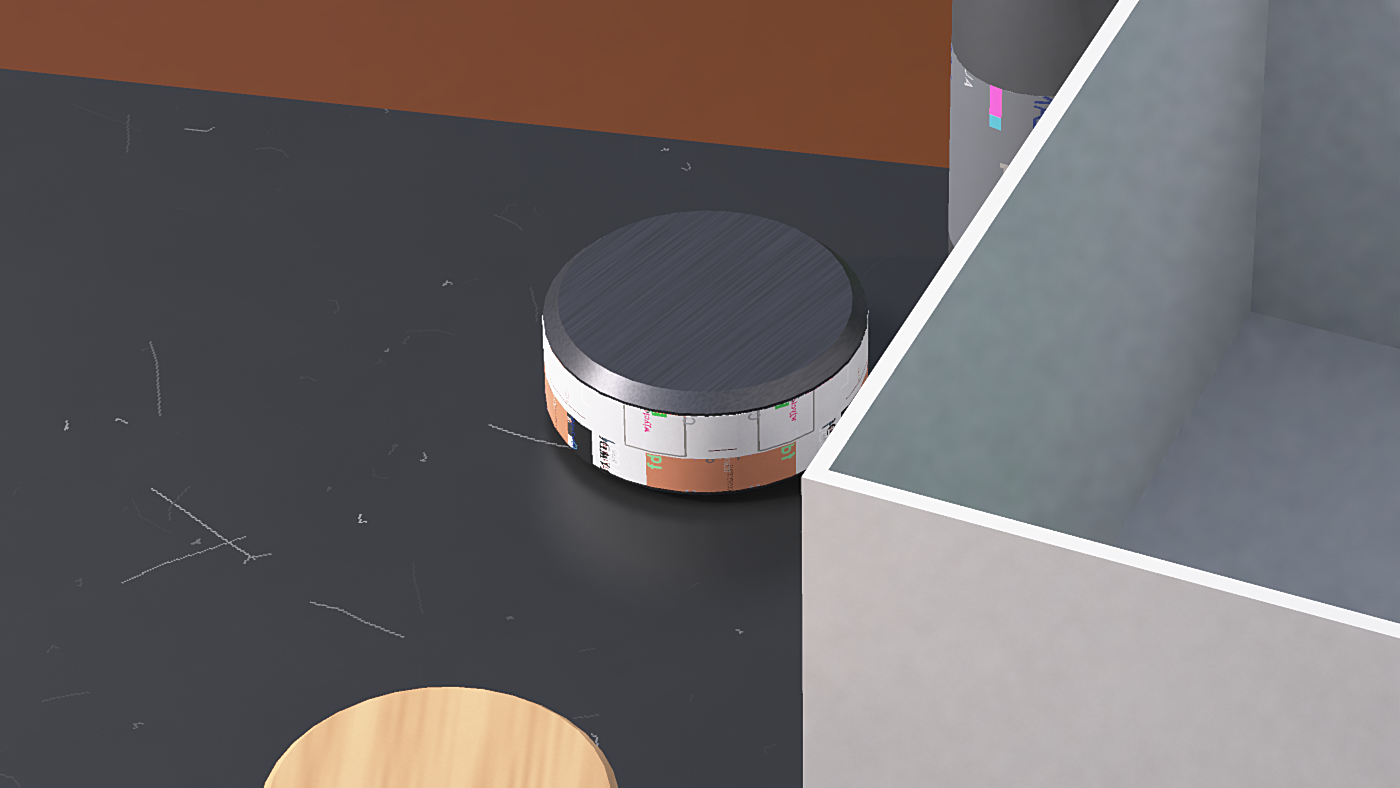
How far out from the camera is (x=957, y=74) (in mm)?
1486

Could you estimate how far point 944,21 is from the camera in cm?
320.8

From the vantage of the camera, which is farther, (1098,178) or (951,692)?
(1098,178)

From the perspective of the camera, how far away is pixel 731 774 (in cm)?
138.3

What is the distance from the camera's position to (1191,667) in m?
1.191

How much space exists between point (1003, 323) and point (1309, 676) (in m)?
0.156

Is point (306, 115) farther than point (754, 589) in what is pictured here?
Yes

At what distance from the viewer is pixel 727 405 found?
56.82 inches

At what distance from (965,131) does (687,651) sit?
16.9 cm

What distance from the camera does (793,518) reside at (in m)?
1.458

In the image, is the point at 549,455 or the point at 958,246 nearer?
the point at 958,246

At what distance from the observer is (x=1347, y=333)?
150.8cm

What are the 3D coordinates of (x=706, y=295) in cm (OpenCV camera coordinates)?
(0.2, -2.6, 147.5)

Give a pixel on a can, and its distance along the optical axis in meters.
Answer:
(703, 352), 1.456 meters

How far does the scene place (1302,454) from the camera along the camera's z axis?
1.470m

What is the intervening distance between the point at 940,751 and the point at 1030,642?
4.4cm

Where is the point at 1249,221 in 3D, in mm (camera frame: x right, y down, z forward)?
(145, -46, 1493)

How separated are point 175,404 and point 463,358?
0.256ft
